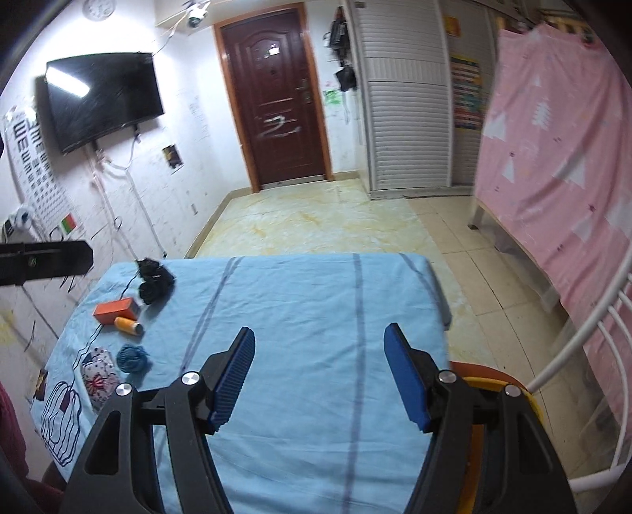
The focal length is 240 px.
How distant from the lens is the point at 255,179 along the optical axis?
248.6 centimetres

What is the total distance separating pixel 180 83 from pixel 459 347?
9.074 ft

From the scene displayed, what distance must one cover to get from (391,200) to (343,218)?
1.679 ft

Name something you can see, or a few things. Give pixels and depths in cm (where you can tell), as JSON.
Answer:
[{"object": "brown door", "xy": [277, 99], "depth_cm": 196.3}, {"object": "red-and-white patterned packet", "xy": [99, 374]}, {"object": "blue crumpled ball", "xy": [133, 358], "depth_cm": 18.7}, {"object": "pink curtain", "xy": [553, 158]}, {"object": "black crumpled wad", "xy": [155, 285], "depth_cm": 26.7}, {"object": "light blue cloth", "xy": [308, 316], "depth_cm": 23.2}]

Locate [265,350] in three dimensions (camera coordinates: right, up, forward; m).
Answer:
(-0.047, -0.073, 0.209)

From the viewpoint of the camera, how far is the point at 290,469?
0.413 feet

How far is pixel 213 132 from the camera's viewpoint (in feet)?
6.86

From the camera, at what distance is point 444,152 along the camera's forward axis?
170.2cm

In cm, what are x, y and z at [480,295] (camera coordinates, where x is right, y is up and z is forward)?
(88.4, -14.0, 109.7)

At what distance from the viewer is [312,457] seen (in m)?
0.13

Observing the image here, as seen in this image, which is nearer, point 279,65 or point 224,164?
point 279,65

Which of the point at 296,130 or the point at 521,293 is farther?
the point at 296,130

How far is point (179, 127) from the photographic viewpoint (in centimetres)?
152.6

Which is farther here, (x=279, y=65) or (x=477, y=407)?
(x=279, y=65)

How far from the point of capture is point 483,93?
4.317 ft

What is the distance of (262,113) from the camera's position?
2051 millimetres

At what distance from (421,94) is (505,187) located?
993 millimetres

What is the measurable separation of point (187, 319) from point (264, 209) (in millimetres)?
2076
